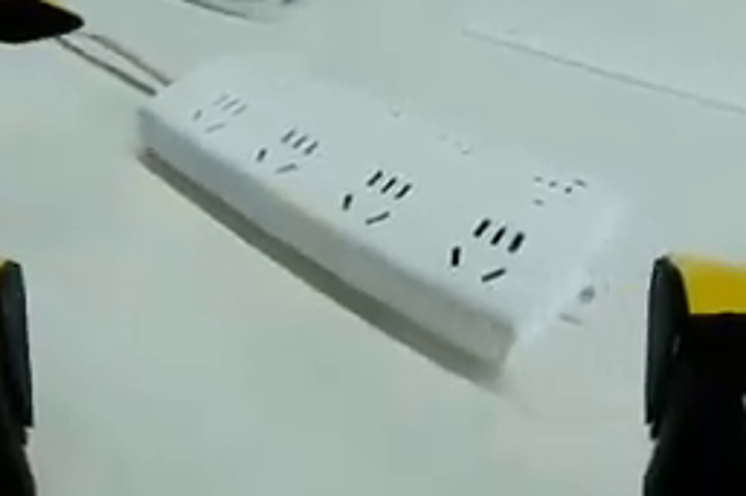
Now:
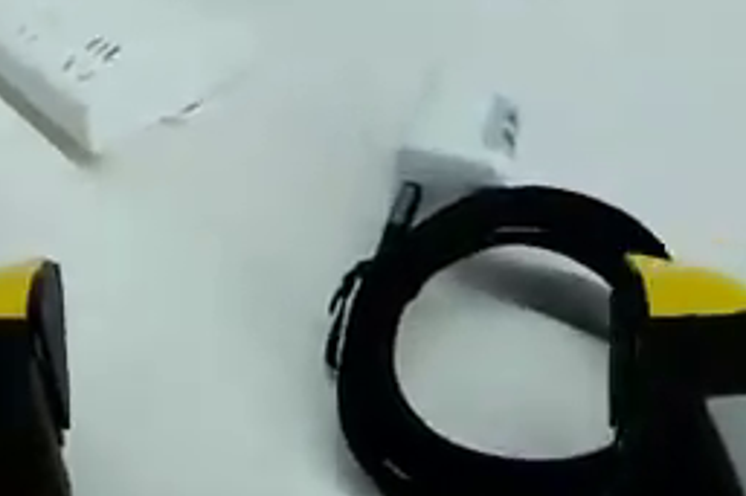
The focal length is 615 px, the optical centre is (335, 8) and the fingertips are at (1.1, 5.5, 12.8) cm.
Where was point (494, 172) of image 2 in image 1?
out of view
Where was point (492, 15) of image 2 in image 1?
out of view
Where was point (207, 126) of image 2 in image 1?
[618, 318]
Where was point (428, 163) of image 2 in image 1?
out of view
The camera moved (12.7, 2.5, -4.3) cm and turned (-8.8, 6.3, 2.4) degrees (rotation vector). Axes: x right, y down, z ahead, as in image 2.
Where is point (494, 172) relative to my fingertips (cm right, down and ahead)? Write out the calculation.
In image 1: out of view, so can't triangulate
Depth by eye: about 17.0 cm
Right of the camera: about 4.6 cm
Down from the camera: about 4.8 cm
Offset = (right, down, depth) - fingertips = (4.6, 4.8, 17.0) - (1.1, 5.5, 12.8) = (3.5, -0.7, 4.2) cm
If I closed now, would that point be between the fingertips? no
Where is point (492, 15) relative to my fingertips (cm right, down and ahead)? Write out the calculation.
In image 1: out of view, so can't triangulate
Depth by eye: about 34.8 cm
Right of the camera = (x - centre x) * depth / focal length = (492 - 335) * 34.8 / 615 = 8.9 cm
Down from the camera = (y - centre y) * depth / focal length = (15 - 8) * 34.8 / 615 = 0.4 cm
Offset = (right, down, depth) - fingertips = (8.9, 0.4, 34.8) - (1.1, 5.5, 12.8) = (7.8, -5.1, 22.0) cm
If I closed now, would that point be between the fingertips? no
